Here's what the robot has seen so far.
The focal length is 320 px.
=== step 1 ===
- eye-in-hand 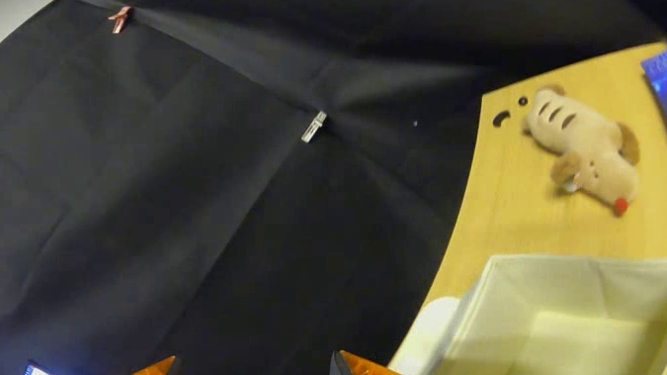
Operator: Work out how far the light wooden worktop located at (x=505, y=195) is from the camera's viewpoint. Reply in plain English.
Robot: The camera's distance to the light wooden worktop located at (x=505, y=195) comes out to 47.9 cm.
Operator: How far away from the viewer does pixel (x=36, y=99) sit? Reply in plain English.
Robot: Pixel (x=36, y=99) has a depth from the camera of 60.1 cm.
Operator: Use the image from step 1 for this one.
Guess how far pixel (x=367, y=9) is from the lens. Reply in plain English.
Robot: The depth of pixel (x=367, y=9) is 63.1 cm.
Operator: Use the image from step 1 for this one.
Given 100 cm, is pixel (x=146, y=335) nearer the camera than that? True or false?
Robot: True.
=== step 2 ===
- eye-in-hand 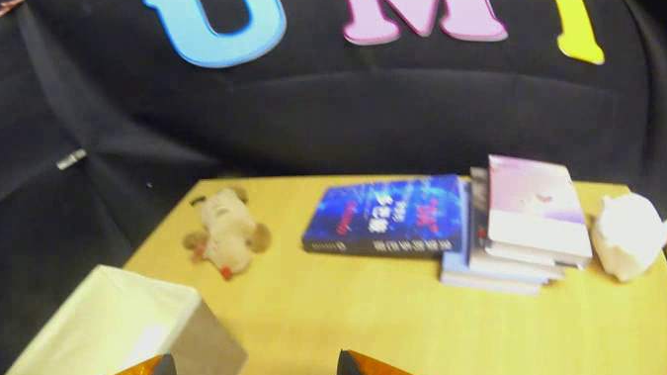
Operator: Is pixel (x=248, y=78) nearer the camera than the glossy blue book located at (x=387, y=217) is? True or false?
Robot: False.
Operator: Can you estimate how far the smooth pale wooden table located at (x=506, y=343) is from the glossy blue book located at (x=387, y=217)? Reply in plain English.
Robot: The actual distance between the glossy blue book located at (x=387, y=217) and the smooth pale wooden table located at (x=506, y=343) is close to 29.4 cm.
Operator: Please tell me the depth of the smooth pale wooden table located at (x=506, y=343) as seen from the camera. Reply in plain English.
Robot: Relative to the camera, the smooth pale wooden table located at (x=506, y=343) sits at a depth of 33.3 cm.
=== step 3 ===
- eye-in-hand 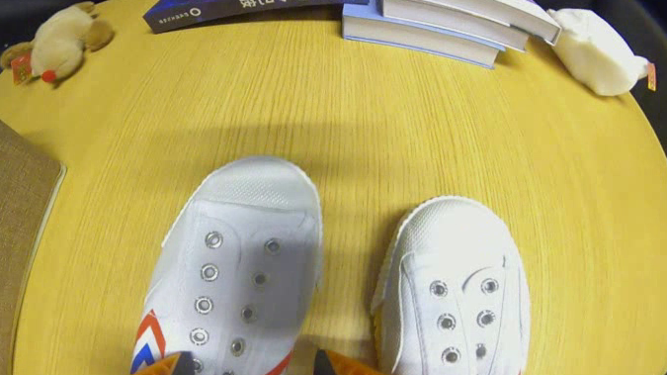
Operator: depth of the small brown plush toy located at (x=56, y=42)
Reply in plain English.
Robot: Looking through the camera, the small brown plush toy located at (x=56, y=42) is about 27.0 cm away.
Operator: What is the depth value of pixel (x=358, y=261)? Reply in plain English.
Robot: Seen from the camera, pixel (x=358, y=261) lies at a depth of 19.2 cm.
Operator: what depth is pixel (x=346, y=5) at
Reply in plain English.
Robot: From the viewpoint of this photo, pixel (x=346, y=5) is 29.2 cm away.
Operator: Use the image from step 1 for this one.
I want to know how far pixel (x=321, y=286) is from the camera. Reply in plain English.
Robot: Pixel (x=321, y=286) sits 82.9 cm from the camera.
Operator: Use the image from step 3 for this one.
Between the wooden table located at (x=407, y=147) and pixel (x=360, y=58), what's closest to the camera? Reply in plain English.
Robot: Of the wooden table located at (x=407, y=147) and pixel (x=360, y=58), the one in front from the camera's view is the wooden table located at (x=407, y=147).
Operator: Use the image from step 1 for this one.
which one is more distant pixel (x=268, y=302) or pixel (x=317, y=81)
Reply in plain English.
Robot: From the camera's viewpoint, the farther of pixel (x=268, y=302) and pixel (x=317, y=81) is pixel (x=317, y=81).
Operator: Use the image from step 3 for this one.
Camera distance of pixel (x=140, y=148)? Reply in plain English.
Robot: In camera coordinates, pixel (x=140, y=148) has a depth of 23.6 cm.
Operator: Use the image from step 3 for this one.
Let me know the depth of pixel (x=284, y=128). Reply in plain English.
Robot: The range from the camera to pixel (x=284, y=128) is 24.2 cm.
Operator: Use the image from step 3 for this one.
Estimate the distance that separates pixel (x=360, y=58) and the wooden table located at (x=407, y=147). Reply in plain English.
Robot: From pixel (x=360, y=58) to the wooden table located at (x=407, y=147) it is 12.0 cm.
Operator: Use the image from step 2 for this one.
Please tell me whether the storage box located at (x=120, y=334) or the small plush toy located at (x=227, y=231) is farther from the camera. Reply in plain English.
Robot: Of the storage box located at (x=120, y=334) and the small plush toy located at (x=227, y=231), the one with the larger depth is the small plush toy.
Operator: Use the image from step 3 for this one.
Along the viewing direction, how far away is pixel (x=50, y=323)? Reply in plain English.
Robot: Along the camera's viewing axis, pixel (x=50, y=323) is 15.3 cm out.
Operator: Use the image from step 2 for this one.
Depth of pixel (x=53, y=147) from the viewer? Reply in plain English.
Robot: The estimated depth of pixel (x=53, y=147) from the camera is 75.7 cm.
